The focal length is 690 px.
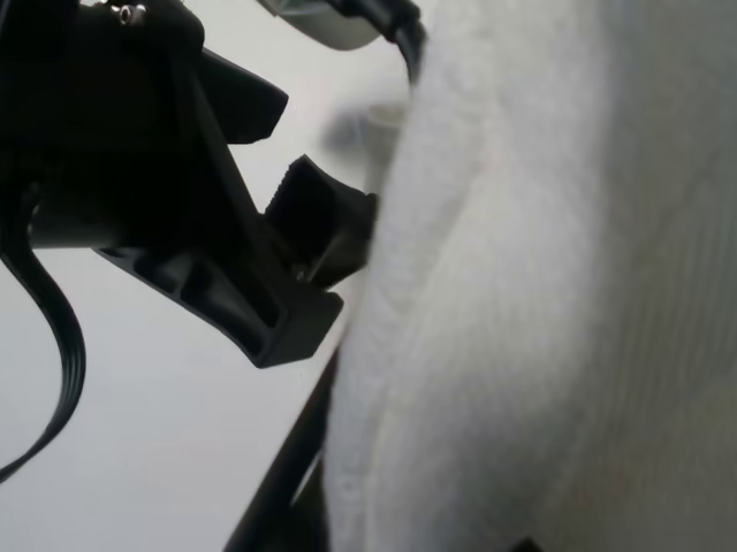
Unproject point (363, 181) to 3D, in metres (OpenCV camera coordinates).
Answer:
(-0.001, -0.040, 0.274)

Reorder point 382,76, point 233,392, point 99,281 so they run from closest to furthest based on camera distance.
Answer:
point 382,76, point 233,392, point 99,281

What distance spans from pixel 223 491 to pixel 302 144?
0.547 feet

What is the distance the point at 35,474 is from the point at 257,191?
272 mm

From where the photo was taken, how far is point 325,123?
28.7 cm

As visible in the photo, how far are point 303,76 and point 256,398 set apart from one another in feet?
0.469

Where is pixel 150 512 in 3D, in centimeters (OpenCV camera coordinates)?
(-11.5, 12.3, 37.1)

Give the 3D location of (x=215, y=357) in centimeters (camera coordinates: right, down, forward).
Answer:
(-7.2, 3.7, 33.3)

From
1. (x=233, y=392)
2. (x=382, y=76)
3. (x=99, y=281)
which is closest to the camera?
(x=382, y=76)

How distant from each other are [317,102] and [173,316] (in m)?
0.139

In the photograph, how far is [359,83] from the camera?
0.275 m

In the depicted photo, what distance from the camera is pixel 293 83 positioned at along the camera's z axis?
299 mm

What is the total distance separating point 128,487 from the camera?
15.13 inches

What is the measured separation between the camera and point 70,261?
0.422 meters

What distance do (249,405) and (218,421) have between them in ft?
0.083

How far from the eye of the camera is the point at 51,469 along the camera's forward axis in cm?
44.0

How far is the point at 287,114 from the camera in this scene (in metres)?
0.301

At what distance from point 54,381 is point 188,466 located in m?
0.139

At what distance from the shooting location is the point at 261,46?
1.026 ft

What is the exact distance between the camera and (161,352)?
364mm

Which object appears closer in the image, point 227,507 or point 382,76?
point 382,76

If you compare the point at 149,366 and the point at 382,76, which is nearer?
the point at 382,76

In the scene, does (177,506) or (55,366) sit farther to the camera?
(55,366)
